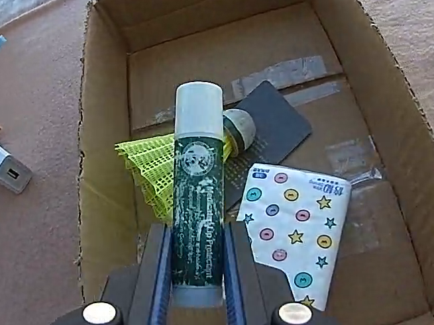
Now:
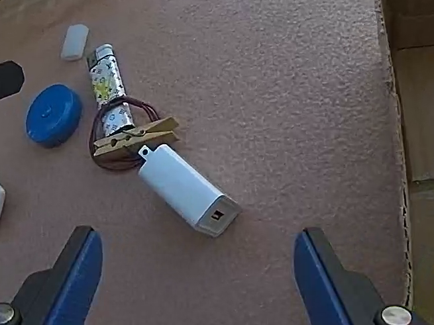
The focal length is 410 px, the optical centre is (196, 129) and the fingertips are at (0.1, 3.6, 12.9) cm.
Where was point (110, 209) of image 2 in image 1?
out of view
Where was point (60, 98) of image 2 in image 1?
out of view
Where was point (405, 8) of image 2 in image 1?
[125, 21]
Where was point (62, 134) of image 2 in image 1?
out of view
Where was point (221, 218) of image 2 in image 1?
[18, 178]
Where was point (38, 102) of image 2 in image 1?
out of view
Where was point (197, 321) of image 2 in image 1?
[8, 253]
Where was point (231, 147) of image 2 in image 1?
[30, 137]
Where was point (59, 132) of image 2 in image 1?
out of view
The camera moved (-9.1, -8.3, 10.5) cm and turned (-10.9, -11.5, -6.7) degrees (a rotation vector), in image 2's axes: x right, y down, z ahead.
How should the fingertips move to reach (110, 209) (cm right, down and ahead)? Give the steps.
In image 1: out of view, so can't triangulate
Depth by eye ≈ 26.2 cm
Right of the camera ≈ -5.7 cm
Down from the camera ≈ 5.3 cm
Offset = (right, down, depth) - fingertips = (-5.7, 5.3, 26.2) - (0.1, 3.6, 12.9) = (-5.8, 1.7, 13.3) cm
Would closing now pinch that exact spot? no
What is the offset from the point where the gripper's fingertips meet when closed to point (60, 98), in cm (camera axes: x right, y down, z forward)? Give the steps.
In image 1: out of view, so can't triangulate
Depth by eye ≈ 30.7 cm
Right of the camera ≈ -10.6 cm
Down from the camera ≈ -2.4 cm
Offset = (right, down, depth) - fingertips = (-10.6, -2.4, 30.7) - (0.1, 3.6, 12.9) = (-10.7, -6.0, 17.8) cm
Would closing now pinch that exact spot? no
